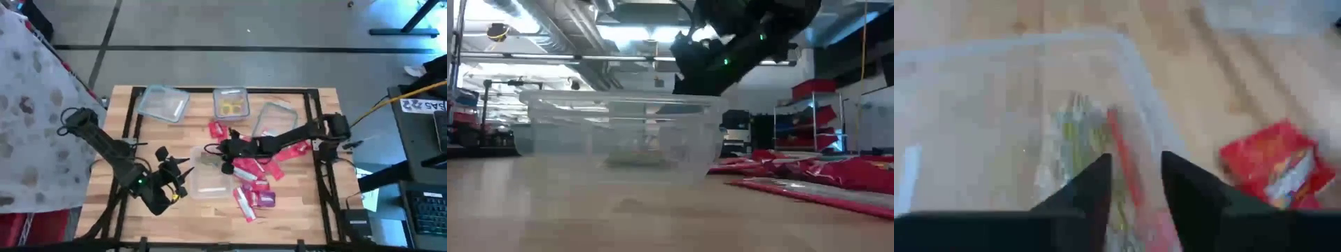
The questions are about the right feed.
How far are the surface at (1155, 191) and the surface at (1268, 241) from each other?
Approx. 15.0 cm
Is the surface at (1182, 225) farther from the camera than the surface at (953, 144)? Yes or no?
No
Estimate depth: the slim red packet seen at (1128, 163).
Approx. 20.1 cm
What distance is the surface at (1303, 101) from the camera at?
Approx. 26.1 cm
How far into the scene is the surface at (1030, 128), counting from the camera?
Approx. 21.4 cm
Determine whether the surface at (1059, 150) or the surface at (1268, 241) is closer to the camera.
The surface at (1268, 241)
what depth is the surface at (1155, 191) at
Approx. 18.9 cm
